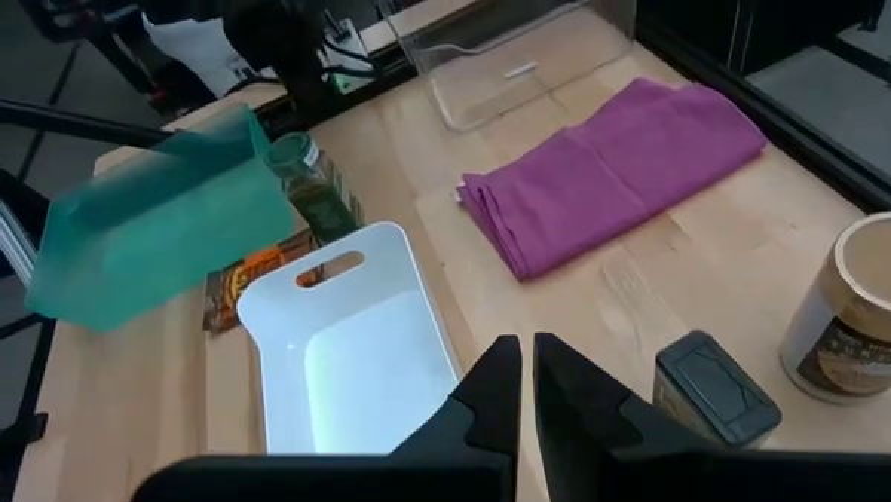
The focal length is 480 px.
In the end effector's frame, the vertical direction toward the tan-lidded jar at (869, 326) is down.
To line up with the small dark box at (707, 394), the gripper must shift right.
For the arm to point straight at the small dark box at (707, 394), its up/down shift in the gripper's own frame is 3.3 in down.
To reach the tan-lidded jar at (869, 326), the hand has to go right.
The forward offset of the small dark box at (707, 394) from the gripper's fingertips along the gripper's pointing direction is 4.1 in.
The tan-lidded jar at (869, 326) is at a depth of 8.6 in.
